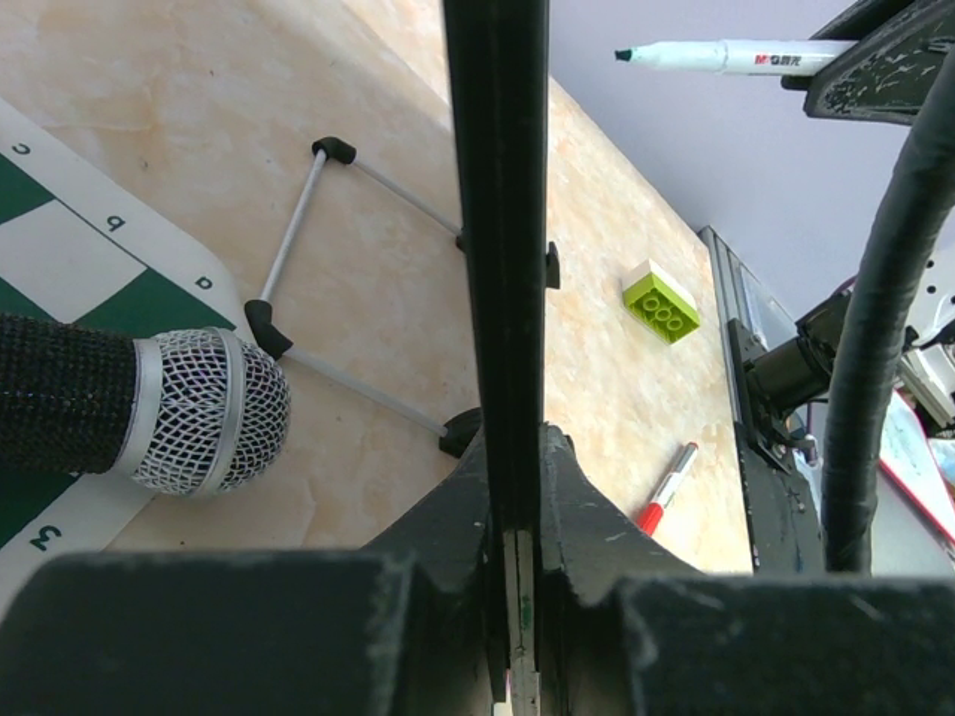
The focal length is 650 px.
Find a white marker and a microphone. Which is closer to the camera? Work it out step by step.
White marker: at (796, 58), depth ≈ 19.9 cm
Microphone: at (9, 391), depth ≈ 14.9 cm
Compare the depths: 14.9 < 19.9
Closer to the camera: microphone
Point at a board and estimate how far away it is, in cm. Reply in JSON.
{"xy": [32, 242], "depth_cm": 21.3}
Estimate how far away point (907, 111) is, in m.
0.211
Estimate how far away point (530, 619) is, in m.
0.095
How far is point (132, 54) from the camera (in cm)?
28.9
